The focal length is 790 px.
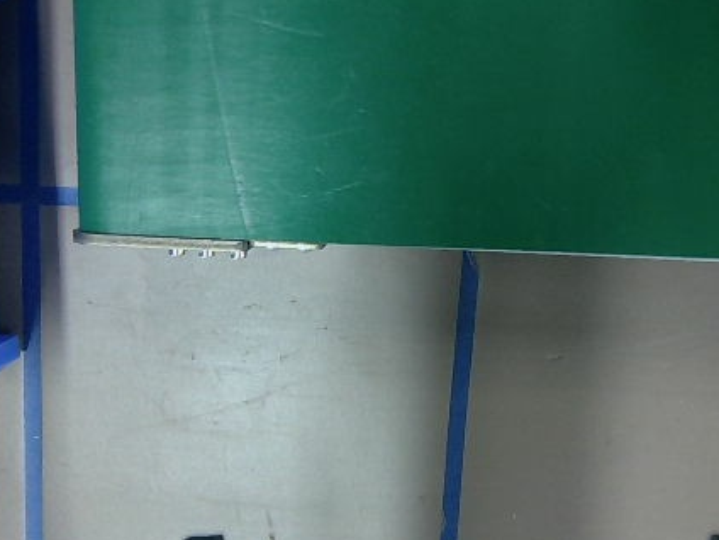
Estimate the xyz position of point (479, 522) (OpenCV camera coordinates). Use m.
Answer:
(0.070, 0.147, 0.455)

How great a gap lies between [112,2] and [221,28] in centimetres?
4.7

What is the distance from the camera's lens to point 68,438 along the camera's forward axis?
460mm

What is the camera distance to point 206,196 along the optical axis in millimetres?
361

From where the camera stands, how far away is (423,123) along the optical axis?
351 mm

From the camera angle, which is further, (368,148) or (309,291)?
(309,291)

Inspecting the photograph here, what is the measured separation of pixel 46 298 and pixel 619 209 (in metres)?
0.309

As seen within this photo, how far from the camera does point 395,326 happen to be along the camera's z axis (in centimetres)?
43.8

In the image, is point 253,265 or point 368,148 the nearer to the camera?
point 368,148

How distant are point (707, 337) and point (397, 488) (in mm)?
196

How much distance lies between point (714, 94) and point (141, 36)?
255 millimetres

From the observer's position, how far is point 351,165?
35.6 centimetres

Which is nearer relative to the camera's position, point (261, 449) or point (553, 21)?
point (553, 21)

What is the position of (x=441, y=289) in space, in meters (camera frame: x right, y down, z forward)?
(0.046, 0.011, 0.433)

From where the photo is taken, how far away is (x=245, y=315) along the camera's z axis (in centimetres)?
44.2

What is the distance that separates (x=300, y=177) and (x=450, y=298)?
12.2 centimetres

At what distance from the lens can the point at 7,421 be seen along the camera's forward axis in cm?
46.0

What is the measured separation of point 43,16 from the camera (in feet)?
1.378

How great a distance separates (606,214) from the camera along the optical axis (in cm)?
35.3

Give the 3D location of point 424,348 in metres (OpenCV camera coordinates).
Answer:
(0.037, 0.044, 0.440)

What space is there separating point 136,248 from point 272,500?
16.3cm
